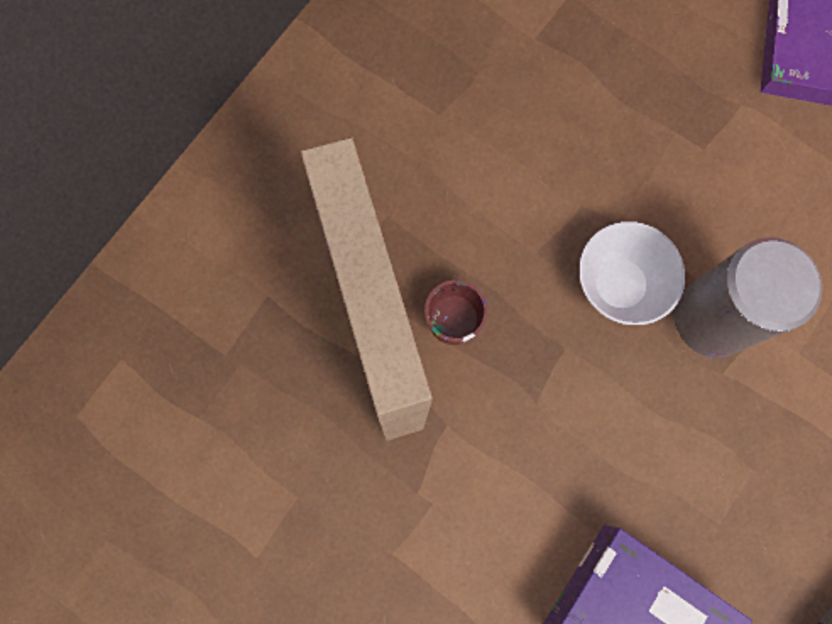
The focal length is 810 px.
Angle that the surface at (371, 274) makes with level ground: 0°
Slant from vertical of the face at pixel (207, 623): 90°
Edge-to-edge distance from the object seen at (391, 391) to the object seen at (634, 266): 14.9 cm
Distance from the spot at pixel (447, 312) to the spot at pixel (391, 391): 23.6 cm
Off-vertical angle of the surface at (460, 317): 90°
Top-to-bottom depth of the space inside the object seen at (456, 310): 3.0 cm
